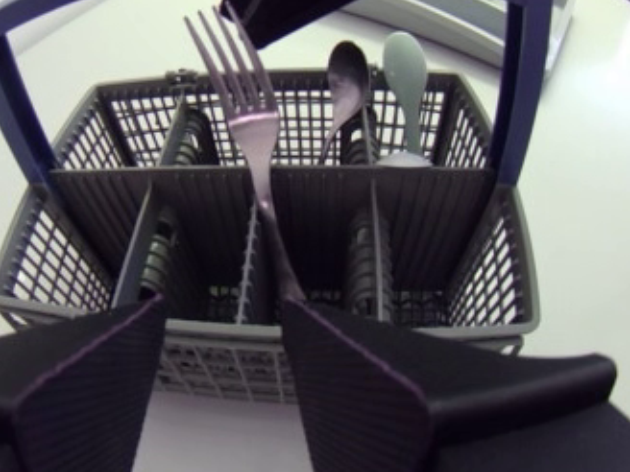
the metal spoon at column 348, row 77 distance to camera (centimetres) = 21.3
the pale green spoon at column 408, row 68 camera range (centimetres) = 21.9
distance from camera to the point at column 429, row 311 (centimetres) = 25.8
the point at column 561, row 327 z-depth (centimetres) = 26.0
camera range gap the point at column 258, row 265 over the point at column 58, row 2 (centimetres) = 7.1
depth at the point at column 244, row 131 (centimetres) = 16.1
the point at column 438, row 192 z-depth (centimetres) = 19.3
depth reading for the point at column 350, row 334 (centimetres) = 7.1
